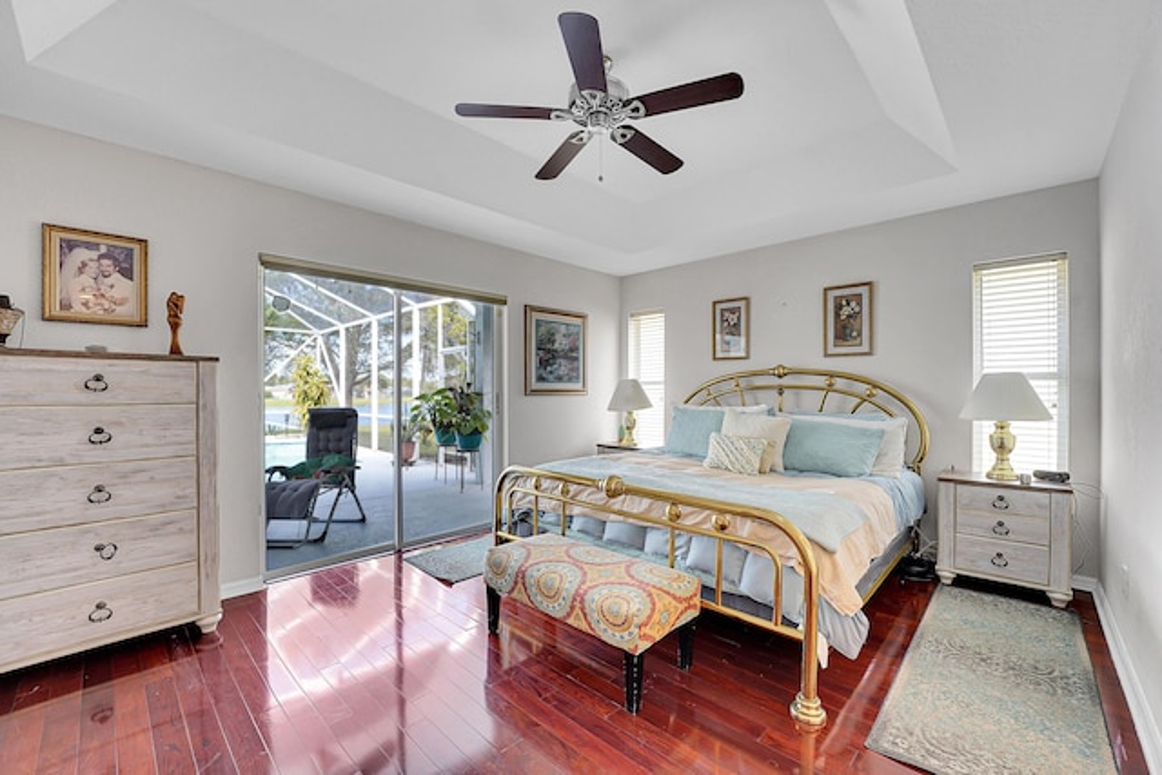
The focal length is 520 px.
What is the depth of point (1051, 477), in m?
3.13
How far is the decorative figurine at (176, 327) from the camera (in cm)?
273.8
